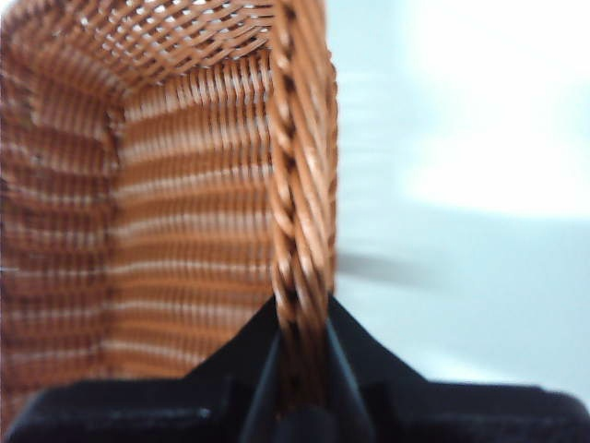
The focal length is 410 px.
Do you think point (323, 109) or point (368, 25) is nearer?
point (323, 109)

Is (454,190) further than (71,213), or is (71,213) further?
(71,213)

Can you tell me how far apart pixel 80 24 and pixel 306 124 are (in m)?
0.163

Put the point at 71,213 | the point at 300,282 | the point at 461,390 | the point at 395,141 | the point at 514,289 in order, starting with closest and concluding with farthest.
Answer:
the point at 461,390 < the point at 300,282 < the point at 514,289 < the point at 395,141 < the point at 71,213

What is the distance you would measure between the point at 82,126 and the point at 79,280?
0.089 metres

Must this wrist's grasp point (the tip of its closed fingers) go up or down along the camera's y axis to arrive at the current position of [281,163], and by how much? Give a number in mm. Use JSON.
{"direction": "up", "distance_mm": 44}

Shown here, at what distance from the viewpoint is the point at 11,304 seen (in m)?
0.220

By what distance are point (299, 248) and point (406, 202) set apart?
0.360 feet

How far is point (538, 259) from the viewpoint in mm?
176

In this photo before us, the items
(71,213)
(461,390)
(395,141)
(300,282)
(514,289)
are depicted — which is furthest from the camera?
(71,213)

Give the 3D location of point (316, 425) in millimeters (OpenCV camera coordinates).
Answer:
(3, 43, 88)

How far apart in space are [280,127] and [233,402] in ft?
0.223

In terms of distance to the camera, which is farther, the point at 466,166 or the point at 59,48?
the point at 59,48

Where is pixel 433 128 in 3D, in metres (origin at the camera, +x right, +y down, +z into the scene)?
(0.063, -0.044, 0.199)

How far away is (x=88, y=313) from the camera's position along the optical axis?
244 millimetres

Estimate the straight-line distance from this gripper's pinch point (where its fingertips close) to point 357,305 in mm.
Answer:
86

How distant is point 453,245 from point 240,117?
0.400 ft

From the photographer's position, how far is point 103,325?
0.819 feet

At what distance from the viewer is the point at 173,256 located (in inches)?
9.12

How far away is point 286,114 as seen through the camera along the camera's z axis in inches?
4.28

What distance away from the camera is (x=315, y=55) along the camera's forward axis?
11.0cm

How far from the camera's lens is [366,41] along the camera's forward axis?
0.217 metres

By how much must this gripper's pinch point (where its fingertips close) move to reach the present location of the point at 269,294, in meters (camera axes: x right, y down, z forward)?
(-0.017, 0.007, 0.081)

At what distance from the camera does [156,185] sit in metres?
0.238

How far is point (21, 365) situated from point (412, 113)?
9.52 inches

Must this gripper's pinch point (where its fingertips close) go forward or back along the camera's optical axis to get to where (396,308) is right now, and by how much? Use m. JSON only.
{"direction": "forward", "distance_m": 0.074}

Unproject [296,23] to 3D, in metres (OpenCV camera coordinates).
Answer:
(-0.002, -0.052, 0.110)
